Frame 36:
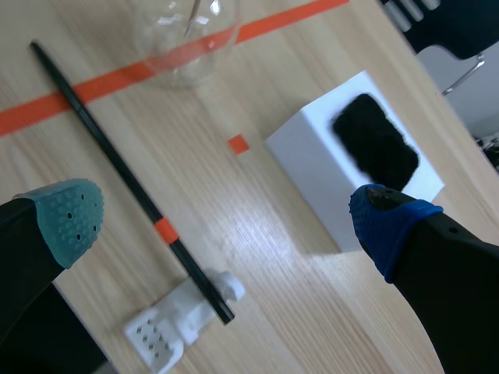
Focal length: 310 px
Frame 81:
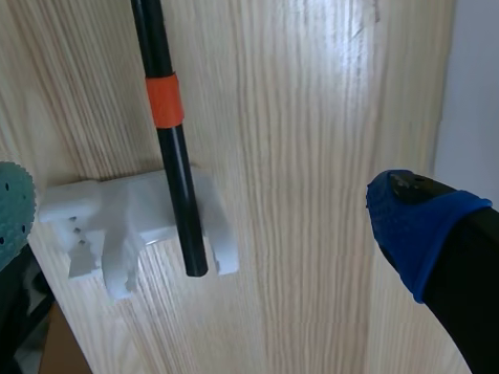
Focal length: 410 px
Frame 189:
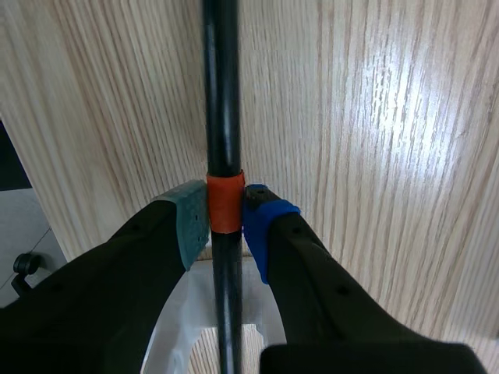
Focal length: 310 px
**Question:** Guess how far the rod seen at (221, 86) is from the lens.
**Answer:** Approximately 89 mm

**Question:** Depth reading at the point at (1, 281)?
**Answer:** Approximately 874 mm

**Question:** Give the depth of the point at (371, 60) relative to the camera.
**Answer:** Approximately 113 mm

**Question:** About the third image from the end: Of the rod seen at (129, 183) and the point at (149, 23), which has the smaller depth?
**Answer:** The rod seen at (129, 183)

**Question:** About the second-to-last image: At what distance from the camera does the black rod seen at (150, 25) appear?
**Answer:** Approximately 151 mm

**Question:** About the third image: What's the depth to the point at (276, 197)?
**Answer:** Approximately 98 mm

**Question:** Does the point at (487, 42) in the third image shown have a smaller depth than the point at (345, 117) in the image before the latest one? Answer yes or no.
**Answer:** Yes

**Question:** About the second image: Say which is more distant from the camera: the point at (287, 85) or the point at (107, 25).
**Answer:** The point at (287, 85)

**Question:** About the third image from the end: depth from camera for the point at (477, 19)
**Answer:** Approximately 779 mm

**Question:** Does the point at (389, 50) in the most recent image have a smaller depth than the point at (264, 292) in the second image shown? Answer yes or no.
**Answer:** Yes

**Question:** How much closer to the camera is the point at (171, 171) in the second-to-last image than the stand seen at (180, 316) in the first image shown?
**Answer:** 58 mm

